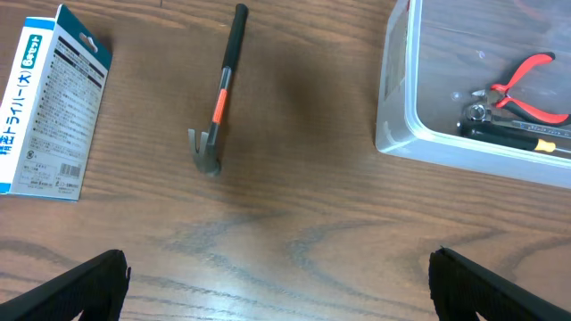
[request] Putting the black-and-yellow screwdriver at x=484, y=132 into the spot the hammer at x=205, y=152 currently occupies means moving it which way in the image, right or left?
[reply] left
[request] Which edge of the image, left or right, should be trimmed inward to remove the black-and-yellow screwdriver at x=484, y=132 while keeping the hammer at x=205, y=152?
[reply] right
